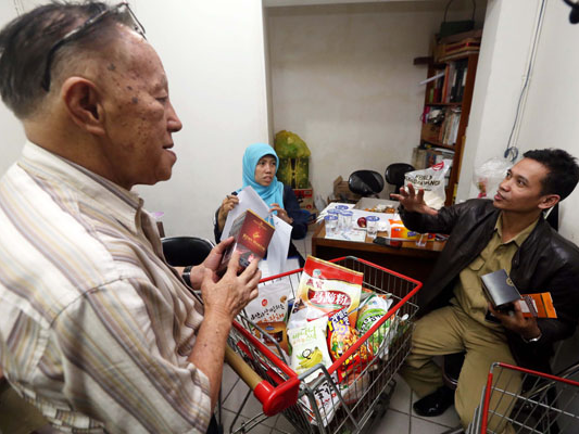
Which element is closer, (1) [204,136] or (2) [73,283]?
(2) [73,283]

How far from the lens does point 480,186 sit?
2065mm

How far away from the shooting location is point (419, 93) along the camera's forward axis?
12.5ft

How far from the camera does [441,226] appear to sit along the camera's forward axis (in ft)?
5.22

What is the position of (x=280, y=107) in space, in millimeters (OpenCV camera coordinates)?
(-134, -1576, 4045)

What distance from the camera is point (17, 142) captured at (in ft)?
7.56

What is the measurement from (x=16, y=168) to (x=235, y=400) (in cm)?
162

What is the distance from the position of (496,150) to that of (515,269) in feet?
4.61

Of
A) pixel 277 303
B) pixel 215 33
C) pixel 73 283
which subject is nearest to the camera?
pixel 73 283

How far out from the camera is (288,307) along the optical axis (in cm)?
115

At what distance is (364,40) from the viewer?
3.68m

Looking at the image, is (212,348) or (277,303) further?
(277,303)

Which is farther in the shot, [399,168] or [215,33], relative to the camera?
[399,168]

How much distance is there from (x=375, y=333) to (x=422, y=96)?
374 centimetres

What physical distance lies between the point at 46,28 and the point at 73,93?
13cm

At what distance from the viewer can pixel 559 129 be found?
1709 mm

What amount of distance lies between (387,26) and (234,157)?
272cm

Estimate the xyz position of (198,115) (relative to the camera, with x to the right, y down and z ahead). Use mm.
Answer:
(-850, -940, 2571)

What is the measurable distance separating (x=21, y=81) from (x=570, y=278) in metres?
1.86

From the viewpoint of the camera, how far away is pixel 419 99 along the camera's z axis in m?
3.82

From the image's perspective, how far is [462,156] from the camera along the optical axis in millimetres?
2778

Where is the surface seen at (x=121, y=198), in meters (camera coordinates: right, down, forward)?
(-0.36, -0.04, 0.59)

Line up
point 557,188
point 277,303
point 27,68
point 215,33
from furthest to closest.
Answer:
1. point 215,33
2. point 557,188
3. point 277,303
4. point 27,68
